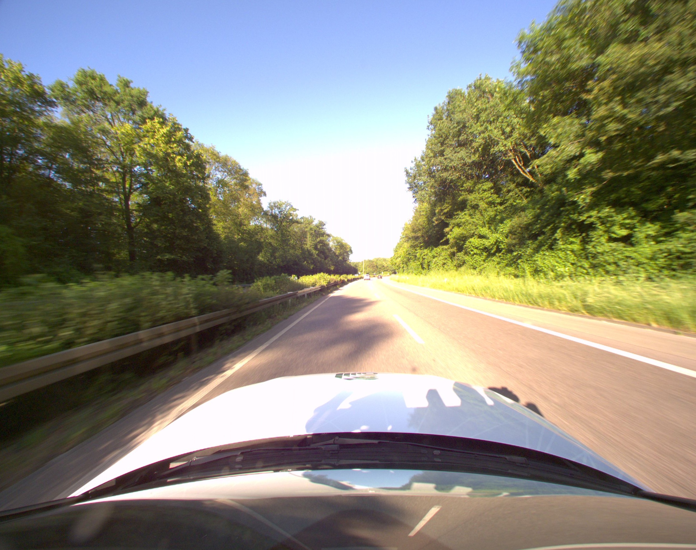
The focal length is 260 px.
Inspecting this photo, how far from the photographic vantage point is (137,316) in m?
3.91

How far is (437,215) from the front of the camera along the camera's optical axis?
118ft

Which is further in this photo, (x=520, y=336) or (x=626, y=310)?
(x=626, y=310)

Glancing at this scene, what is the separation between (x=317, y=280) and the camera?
21081 mm

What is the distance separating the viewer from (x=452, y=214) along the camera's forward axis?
3214cm

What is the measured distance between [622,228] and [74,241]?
3828cm

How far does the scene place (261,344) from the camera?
18.9 ft

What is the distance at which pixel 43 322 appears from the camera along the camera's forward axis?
296 centimetres

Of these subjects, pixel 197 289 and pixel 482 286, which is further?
pixel 482 286

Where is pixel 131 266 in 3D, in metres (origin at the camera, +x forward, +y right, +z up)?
(25.13, -21.32, 0.65)

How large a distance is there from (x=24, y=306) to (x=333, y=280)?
29019 millimetres

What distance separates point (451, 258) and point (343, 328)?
31211 mm

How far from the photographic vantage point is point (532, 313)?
980 cm

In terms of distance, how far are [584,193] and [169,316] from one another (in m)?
17.7

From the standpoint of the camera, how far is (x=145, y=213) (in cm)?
2914

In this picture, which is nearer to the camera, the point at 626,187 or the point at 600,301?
the point at 600,301

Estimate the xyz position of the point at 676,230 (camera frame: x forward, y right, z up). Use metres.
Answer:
(9.88, 12.29, 1.63)

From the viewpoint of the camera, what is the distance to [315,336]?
6514mm

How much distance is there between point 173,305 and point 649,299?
39.1ft

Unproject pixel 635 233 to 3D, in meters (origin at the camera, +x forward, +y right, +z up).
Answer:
(10.99, 11.93, 1.66)

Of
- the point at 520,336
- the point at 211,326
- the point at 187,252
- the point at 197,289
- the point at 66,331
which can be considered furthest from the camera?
the point at 187,252

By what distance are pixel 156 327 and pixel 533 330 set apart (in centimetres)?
836

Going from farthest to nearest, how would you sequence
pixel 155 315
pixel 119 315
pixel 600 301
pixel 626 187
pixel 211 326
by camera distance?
pixel 626 187 → pixel 600 301 → pixel 211 326 → pixel 155 315 → pixel 119 315
